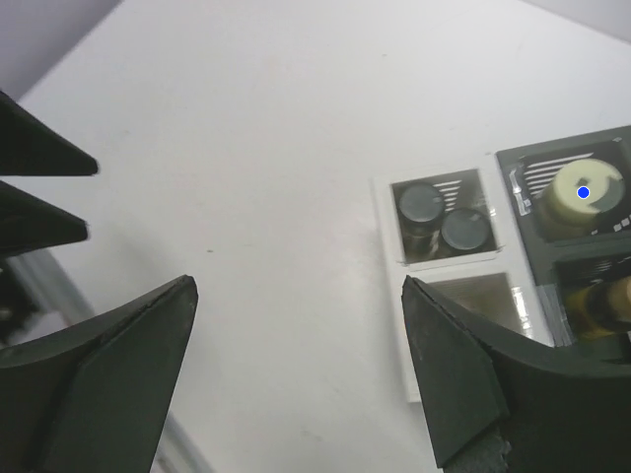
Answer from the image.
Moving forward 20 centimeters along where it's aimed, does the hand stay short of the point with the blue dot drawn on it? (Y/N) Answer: N.
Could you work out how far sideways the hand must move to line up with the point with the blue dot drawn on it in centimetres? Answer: 21.3 to the right
